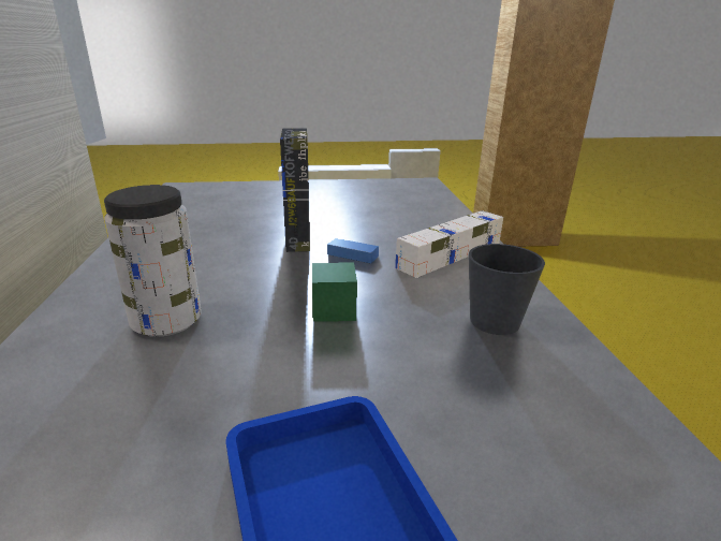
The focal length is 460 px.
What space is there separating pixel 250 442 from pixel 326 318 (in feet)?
0.635

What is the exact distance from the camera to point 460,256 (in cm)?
68.3

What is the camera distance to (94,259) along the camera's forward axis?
0.663 m

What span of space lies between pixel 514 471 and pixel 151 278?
0.368 meters

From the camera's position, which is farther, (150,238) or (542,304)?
(542,304)

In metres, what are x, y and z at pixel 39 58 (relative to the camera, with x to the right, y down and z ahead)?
(-0.594, -0.391, 0.822)

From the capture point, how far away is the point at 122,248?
1.443 ft

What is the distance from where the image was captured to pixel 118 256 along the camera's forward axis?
44.7cm

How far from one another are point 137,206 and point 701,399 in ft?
5.158

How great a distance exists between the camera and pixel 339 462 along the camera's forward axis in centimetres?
34.7

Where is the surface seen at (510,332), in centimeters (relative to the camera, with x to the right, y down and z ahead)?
(16.1, 6.7, 51.3)

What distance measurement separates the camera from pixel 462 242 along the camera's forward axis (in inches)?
26.54

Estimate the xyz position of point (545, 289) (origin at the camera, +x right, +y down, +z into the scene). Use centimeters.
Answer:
(23.7, 2.4, 61.2)

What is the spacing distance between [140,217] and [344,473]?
0.968 ft

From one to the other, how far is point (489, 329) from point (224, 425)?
29.3 cm

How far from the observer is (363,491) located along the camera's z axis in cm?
32.5

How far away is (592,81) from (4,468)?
2.331 meters

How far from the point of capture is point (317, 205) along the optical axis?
2.972ft

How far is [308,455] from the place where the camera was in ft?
1.151
